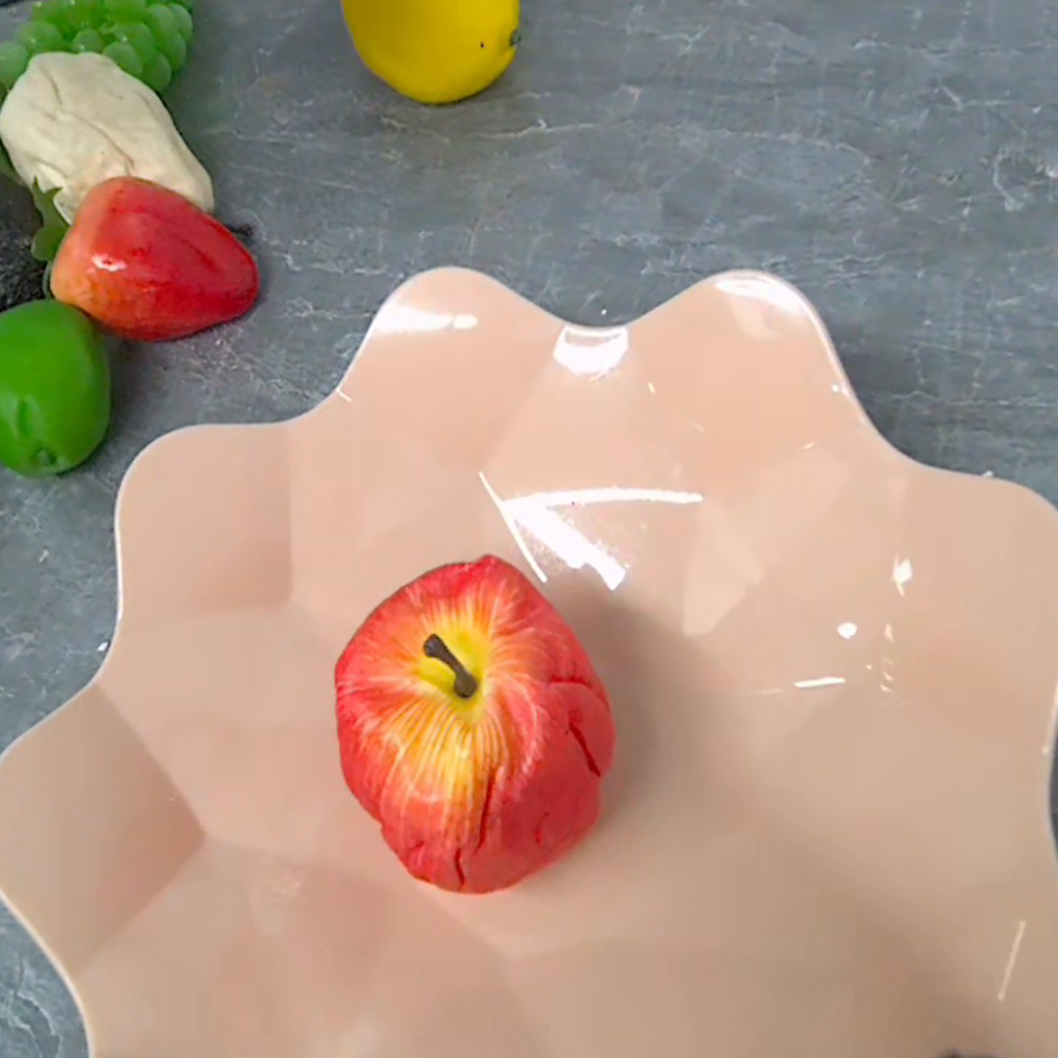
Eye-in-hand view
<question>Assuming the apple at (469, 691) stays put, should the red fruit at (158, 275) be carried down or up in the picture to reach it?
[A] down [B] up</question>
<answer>[A] down</answer>
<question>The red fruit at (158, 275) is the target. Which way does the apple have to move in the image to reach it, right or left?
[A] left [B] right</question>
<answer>[A] left</answer>
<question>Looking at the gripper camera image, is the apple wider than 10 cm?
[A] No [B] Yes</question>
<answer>[A] No</answer>
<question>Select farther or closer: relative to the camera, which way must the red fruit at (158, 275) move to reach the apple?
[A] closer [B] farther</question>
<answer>[A] closer</answer>
